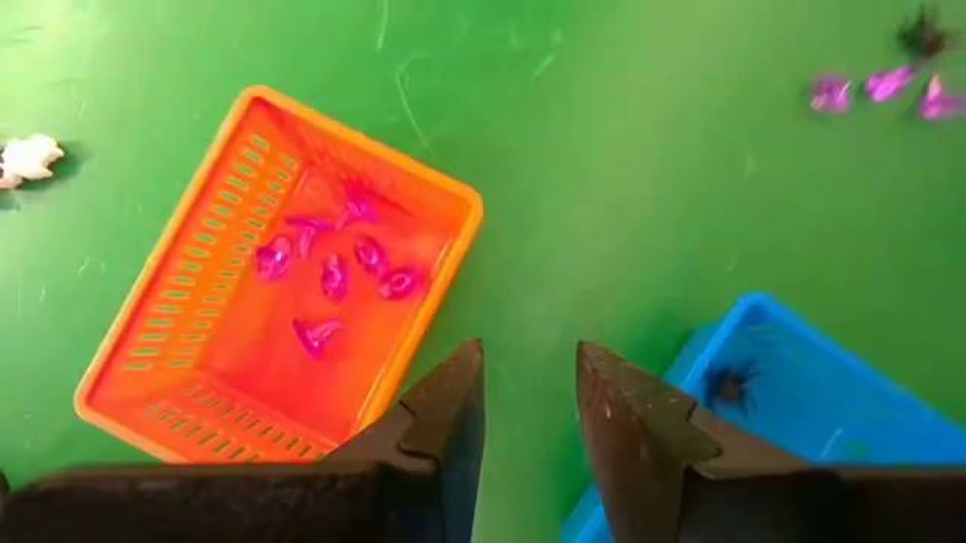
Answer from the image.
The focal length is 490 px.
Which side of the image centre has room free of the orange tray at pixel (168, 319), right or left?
right
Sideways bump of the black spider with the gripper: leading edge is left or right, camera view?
right
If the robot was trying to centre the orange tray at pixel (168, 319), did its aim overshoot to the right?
yes
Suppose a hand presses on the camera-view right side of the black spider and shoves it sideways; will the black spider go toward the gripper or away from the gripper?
toward the gripper
